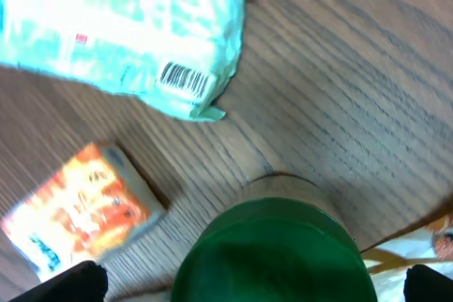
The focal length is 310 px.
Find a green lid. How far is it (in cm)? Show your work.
Position in the image: (275, 267)
Endpoints: (181, 267), (364, 267)
Size in pixels = 364 - 181 = 183 px
Actual size ~ 5.2 cm
Distance from the camera = focal length * actual size / size in pixels = 310 * 5.2 / 183 = 8.8 cm
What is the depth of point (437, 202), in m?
0.16
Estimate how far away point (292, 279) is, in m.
0.08
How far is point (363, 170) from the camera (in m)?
0.17
